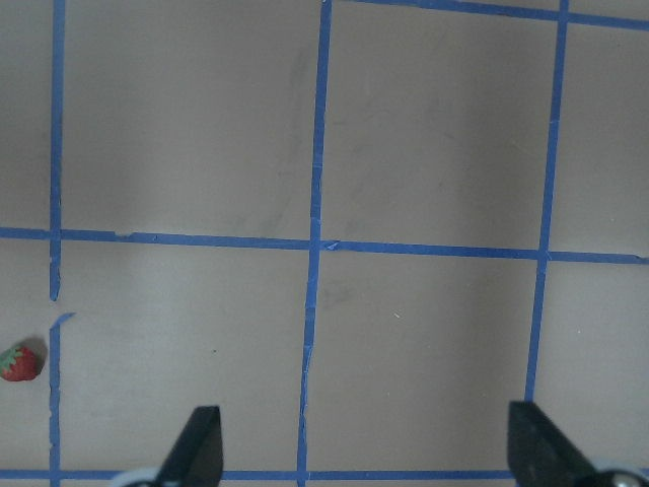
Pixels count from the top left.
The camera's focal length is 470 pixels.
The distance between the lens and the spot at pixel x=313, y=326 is 47.2 cm.
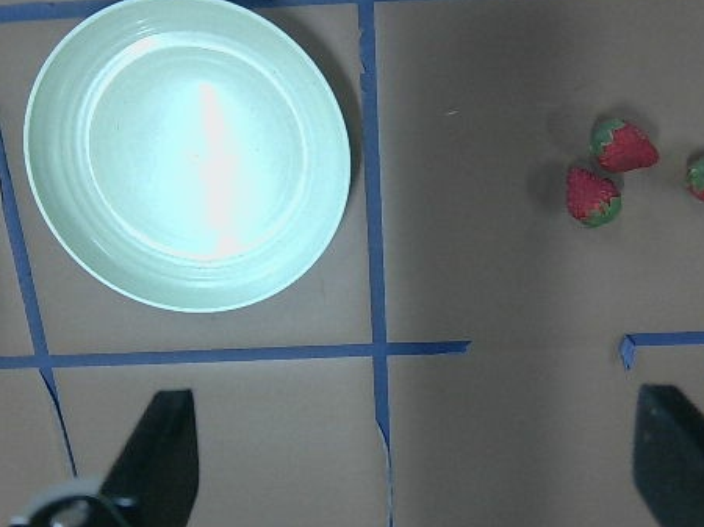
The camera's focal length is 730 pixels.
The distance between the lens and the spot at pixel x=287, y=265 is 47.1 cm.
